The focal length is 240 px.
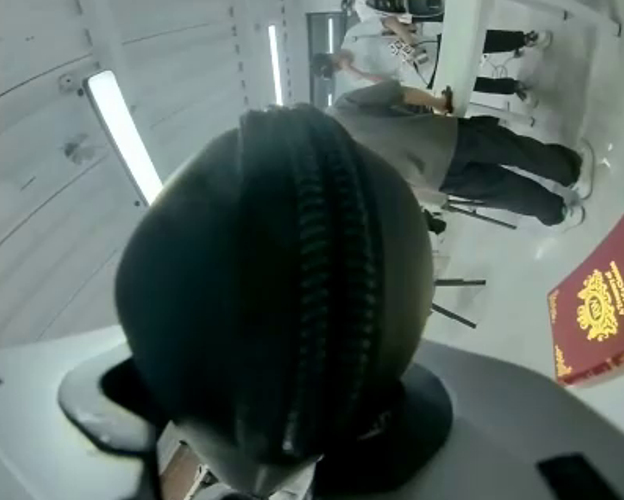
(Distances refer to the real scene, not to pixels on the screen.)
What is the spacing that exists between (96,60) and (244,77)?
2093mm

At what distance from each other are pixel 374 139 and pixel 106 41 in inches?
66.76

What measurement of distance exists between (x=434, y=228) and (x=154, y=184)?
126.23 inches

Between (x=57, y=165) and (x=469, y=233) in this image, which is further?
(x=469, y=233)

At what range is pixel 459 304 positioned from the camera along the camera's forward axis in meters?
2.174

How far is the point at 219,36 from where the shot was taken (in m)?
1.824

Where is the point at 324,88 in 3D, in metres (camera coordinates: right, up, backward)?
(0.399, 3.276, -4.257)

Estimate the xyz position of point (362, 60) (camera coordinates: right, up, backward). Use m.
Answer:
(0.408, 1.245, -1.319)

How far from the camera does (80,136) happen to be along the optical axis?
738 mm

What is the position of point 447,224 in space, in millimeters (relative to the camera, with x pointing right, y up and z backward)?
(1707, 273, -2919)

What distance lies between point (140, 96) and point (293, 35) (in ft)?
11.613

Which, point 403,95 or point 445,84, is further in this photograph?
point 445,84

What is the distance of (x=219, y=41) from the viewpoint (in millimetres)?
1851

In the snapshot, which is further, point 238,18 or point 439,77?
point 238,18

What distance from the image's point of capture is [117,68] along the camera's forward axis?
0.883m

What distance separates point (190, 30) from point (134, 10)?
680 mm

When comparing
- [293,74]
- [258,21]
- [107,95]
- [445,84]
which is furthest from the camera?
[293,74]

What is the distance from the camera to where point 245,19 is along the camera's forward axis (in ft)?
6.394

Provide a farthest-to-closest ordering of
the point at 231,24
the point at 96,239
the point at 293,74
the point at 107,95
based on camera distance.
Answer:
the point at 293,74
the point at 231,24
the point at 96,239
the point at 107,95

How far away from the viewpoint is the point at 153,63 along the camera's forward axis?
4.144 ft

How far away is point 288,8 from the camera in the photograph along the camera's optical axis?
2.893 meters

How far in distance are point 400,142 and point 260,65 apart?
2.857 meters

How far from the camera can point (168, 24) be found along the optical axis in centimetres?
120.6
